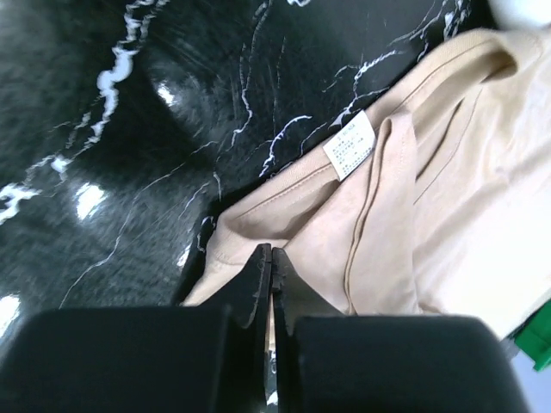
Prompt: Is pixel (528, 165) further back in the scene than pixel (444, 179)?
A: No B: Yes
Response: B

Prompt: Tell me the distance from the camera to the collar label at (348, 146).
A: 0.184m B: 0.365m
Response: A

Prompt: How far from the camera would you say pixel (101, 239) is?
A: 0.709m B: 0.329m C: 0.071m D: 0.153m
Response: D

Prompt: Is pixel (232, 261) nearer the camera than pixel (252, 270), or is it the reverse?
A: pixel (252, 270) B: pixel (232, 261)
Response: A

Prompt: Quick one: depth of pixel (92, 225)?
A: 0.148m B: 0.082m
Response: A

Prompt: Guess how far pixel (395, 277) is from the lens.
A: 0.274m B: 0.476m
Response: A

